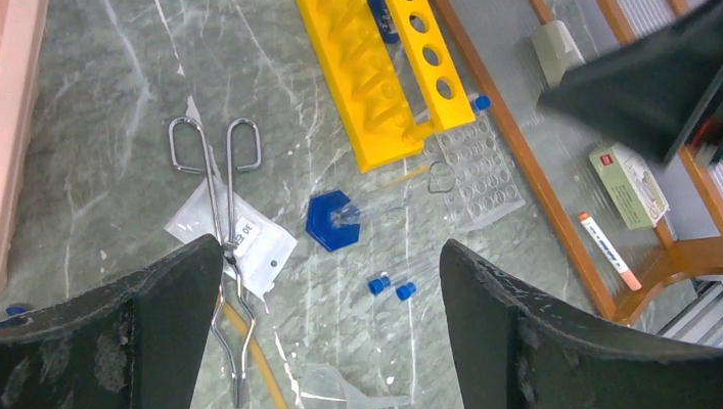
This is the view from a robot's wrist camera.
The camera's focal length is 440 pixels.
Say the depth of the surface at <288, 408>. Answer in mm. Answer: Around 360mm
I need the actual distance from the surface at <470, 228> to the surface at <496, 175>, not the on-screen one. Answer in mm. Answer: Around 70mm
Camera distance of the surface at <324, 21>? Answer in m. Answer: Around 0.432m
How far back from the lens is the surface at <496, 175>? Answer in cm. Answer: Around 48.9cm
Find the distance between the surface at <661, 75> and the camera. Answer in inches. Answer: Around 8.9in
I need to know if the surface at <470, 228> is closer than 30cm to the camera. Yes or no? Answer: No
